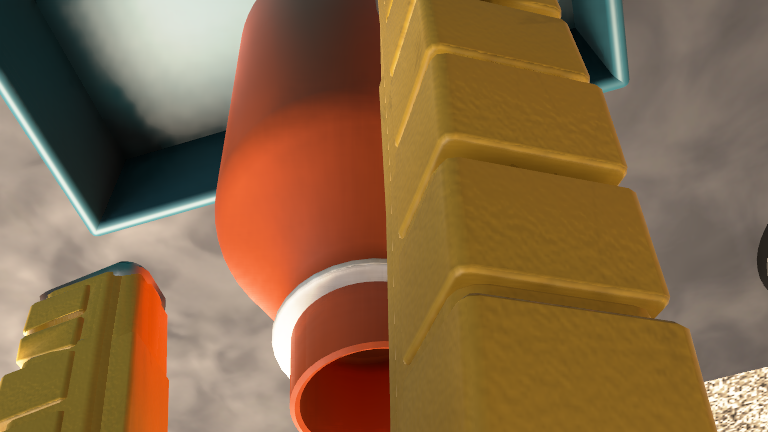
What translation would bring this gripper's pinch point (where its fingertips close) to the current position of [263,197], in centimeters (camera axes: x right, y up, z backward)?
(-1.6, 0.7, 1.5)

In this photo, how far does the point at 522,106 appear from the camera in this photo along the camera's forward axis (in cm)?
6.4

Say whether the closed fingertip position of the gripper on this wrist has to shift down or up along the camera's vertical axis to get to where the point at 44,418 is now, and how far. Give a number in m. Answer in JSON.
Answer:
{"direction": "down", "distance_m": 0.027}

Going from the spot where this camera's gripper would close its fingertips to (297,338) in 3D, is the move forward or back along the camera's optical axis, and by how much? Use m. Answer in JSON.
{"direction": "back", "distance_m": 0.030}

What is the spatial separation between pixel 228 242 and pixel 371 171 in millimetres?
32

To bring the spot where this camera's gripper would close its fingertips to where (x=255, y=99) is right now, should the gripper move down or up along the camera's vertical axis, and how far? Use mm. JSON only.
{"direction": "up", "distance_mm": 26}

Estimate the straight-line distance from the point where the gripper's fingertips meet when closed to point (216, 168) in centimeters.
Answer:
12.1

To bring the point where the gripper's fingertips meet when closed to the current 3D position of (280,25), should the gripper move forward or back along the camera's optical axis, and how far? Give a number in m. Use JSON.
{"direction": "forward", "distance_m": 0.023}

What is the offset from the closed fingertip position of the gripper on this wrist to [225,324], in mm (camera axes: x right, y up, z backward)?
(-67, -46, -195)

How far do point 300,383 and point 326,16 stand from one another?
0.282 ft

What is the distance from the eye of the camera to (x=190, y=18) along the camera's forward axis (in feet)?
0.808

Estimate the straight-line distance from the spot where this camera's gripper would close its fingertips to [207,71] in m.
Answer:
0.140

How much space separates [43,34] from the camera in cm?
23.9

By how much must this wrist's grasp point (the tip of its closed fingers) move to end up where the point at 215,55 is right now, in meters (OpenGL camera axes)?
(-0.053, 0.059, -0.113)

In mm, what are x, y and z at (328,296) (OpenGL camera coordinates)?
(-8, -12, -111)

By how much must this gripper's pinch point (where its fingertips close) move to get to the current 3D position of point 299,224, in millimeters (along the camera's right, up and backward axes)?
(-9, 2, 21)

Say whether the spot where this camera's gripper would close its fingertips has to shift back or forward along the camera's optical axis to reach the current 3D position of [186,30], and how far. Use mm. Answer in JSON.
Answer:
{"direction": "forward", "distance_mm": 107}

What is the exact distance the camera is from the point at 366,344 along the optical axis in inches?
3.98

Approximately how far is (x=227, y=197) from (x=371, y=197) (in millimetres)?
29

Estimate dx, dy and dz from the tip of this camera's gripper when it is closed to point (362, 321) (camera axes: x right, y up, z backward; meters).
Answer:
(0.002, -0.011, 0.037)
